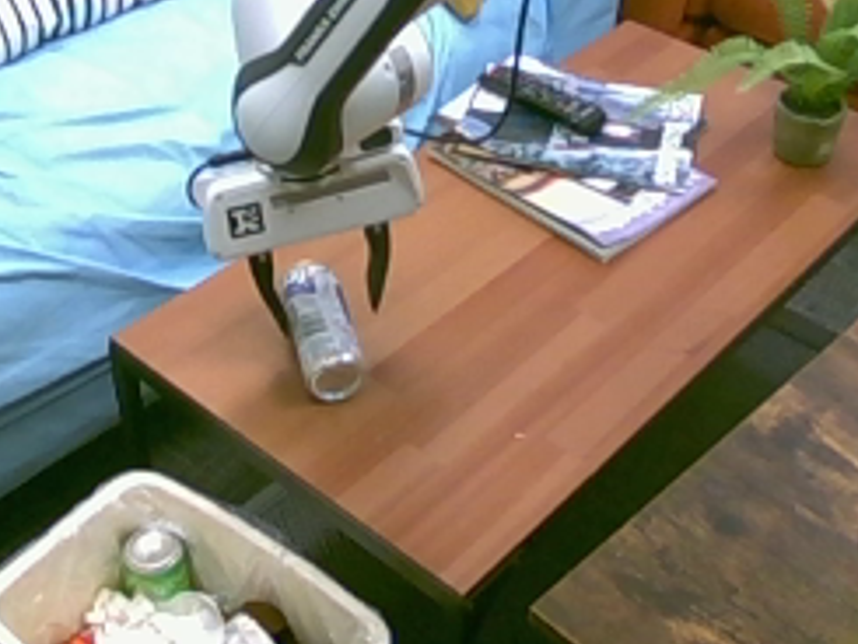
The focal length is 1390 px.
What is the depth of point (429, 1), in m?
0.961
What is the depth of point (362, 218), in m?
1.250
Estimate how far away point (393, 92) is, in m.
1.089
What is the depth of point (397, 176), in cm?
124.2
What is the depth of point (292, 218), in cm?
123.2
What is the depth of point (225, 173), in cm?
121.2
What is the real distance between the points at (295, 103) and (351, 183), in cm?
22.3
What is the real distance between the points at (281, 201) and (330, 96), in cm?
23.5
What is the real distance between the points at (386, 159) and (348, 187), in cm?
4.5
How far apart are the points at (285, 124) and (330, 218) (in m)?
0.224
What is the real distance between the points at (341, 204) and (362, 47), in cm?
28.5
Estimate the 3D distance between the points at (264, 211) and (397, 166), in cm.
12.4
